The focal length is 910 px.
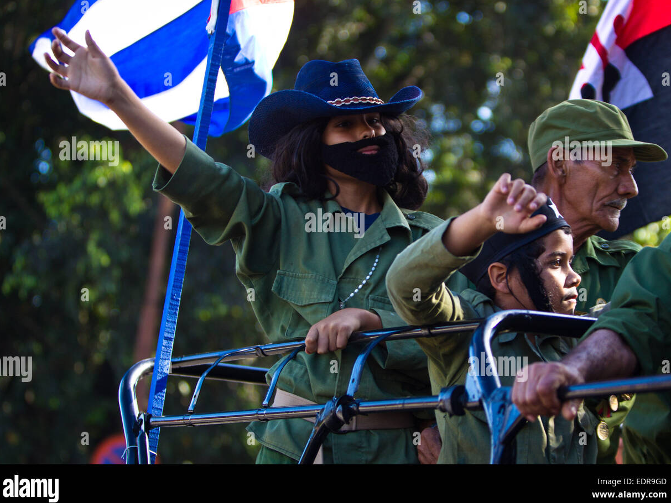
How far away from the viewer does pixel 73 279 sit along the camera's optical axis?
8428 millimetres

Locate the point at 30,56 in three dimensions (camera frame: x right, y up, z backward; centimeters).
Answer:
(-313, 200, -934)

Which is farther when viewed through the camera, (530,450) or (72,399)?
(72,399)

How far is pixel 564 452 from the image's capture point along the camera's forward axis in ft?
8.02

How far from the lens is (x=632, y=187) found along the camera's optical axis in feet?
11.2

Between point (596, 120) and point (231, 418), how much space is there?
1.85 meters

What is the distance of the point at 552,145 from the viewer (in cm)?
351

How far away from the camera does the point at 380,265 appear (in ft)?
9.66

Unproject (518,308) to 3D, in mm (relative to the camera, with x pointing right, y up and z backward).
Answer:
(513, -161, -2567)

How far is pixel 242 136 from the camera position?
9660 millimetres

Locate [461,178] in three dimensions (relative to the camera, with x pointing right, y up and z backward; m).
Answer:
(1.40, 0.81, -10.16)

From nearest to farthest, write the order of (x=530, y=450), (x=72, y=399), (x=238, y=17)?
(x=530, y=450), (x=238, y=17), (x=72, y=399)

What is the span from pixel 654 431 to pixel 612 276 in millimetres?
1134

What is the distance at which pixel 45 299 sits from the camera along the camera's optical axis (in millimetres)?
9077

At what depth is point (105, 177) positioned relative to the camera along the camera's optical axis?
837 centimetres

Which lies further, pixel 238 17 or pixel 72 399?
pixel 72 399

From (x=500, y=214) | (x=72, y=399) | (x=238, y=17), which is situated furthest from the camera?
(x=72, y=399)

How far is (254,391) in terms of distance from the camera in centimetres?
982

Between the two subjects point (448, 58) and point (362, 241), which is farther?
point (448, 58)

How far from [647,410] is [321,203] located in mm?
1247

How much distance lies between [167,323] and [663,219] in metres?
2.36

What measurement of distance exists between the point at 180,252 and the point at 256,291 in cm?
30

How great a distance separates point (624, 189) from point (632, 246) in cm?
25
